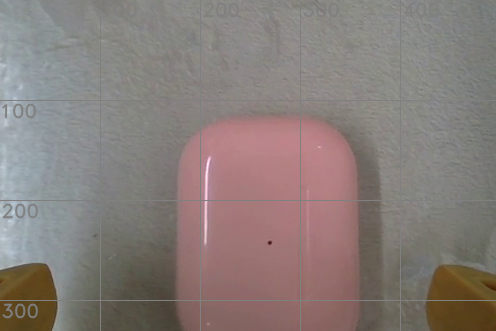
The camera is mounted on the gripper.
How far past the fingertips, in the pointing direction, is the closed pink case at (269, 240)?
0.006 m
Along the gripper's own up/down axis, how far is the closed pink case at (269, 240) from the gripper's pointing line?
0.007 m up
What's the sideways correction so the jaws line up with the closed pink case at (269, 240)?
0.007 m to the right
